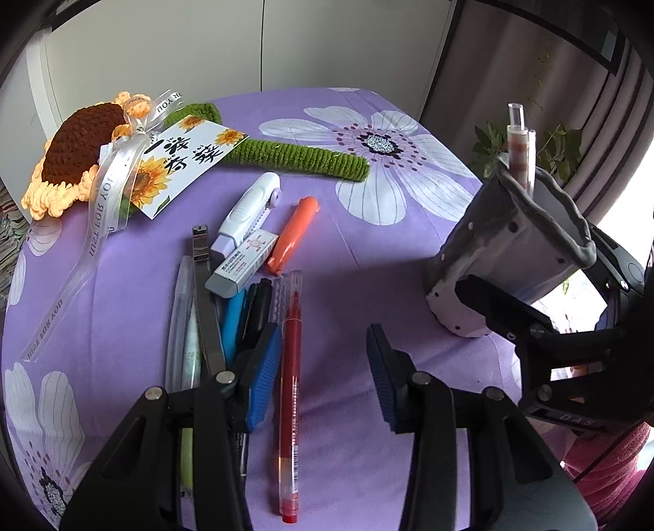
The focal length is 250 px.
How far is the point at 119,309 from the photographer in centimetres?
12.2

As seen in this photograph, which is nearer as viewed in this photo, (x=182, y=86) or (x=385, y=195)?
(x=385, y=195)

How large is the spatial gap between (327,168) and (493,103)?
0.671 meters

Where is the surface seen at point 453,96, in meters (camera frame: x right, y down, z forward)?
(0.403, -0.548, 0.593)

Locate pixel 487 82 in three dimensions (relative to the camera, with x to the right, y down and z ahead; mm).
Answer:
(457, -531, 461)

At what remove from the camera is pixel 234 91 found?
45.0 centimetres

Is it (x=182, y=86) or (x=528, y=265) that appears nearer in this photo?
(x=528, y=265)

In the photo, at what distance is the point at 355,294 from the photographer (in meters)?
0.151

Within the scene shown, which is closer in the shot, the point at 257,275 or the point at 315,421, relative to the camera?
the point at 315,421

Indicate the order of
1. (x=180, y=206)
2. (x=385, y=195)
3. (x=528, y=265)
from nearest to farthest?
(x=528, y=265), (x=180, y=206), (x=385, y=195)

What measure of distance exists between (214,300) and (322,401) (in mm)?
79

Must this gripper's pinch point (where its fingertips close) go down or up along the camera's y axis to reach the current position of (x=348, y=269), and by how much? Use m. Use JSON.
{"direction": "up", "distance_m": 0.033}

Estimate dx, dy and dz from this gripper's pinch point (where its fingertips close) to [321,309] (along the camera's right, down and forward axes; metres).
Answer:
(-0.003, -0.010, 0.013)

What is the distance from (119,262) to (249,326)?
0.120m

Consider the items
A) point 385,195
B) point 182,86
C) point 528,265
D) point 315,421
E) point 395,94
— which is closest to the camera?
point 528,265

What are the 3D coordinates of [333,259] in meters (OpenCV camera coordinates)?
(0.003, -0.005, 0.163)

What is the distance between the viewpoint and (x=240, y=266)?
132 mm

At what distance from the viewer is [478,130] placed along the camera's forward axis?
453mm

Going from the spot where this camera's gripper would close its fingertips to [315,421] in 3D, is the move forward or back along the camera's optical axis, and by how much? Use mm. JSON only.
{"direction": "back", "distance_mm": 21}

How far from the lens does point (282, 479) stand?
0.288 ft

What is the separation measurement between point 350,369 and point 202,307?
0.086 meters

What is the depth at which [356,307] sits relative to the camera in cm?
14.7

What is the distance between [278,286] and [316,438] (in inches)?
3.50

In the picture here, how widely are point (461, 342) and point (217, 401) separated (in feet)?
0.468

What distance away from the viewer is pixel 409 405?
6.7 cm

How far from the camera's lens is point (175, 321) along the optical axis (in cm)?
12.2

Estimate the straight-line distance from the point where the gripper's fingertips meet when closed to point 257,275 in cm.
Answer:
5.6
